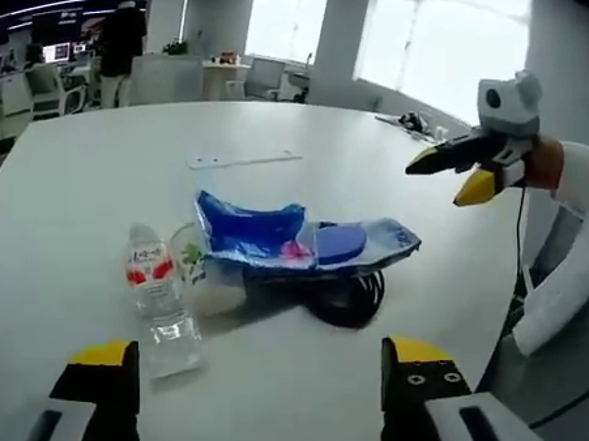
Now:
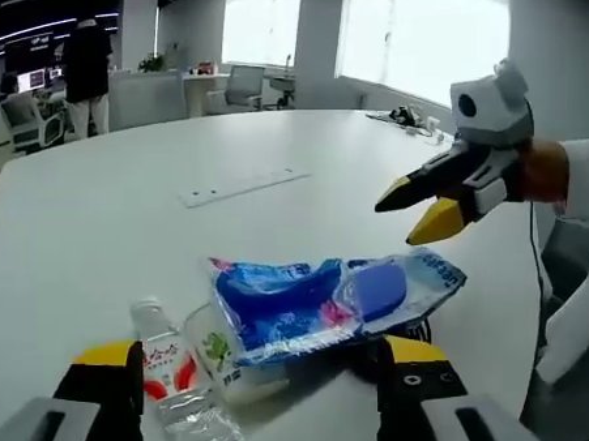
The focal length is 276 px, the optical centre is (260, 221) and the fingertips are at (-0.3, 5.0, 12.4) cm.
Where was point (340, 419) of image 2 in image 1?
[290, 342]
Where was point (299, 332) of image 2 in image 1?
[261, 255]
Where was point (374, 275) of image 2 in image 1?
[338, 232]
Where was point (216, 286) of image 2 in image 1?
[197, 201]
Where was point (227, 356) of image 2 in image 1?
[199, 262]
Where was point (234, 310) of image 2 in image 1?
[208, 220]
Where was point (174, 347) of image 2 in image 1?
[158, 250]
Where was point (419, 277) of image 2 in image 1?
[379, 238]
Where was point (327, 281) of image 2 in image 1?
[291, 223]
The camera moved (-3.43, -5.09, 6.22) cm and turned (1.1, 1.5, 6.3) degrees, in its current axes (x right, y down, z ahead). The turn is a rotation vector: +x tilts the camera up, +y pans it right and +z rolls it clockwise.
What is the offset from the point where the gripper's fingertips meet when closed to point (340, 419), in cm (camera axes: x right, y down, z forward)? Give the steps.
In image 1: (290, 342)
Lens distortion: too large to triangulate
Depth ~ 18.7 cm
Right of the camera ~ 6.9 cm
Down from the camera ~ 17.2 cm
Offset = (right, down, depth) - fingertips = (6.9, 17.2, 18.7) - (-0.3, 5.0, 12.4) = (7.2, 12.2, 6.3) cm
If I closed now, would that point be between the fingertips? no
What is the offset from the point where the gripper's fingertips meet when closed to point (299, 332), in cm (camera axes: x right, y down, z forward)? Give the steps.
In image 1: (261, 255)
Lens distortion: too large to triangulate
Depth ~ 20.3 cm
Right of the camera ~ 3.1 cm
Down from the camera ~ 8.7 cm
Offset = (right, down, depth) - fingertips = (3.1, 8.7, 20.3) - (-0.3, 5.0, 12.4) = (3.4, 3.7, 7.9) cm
If I closed now, would that point be between the fingertips? no
